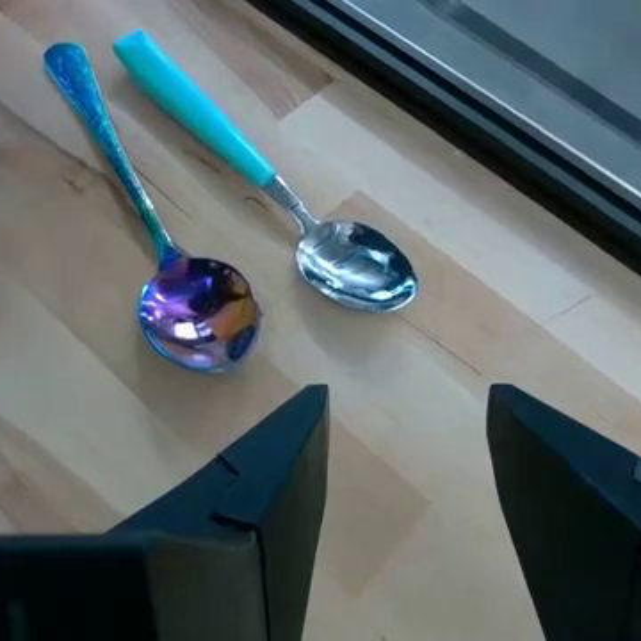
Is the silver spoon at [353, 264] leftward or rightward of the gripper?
left
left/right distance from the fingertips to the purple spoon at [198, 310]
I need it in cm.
left by 7.2 cm
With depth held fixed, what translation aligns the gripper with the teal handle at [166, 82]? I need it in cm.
left by 10.6 cm / up by 6.4 cm
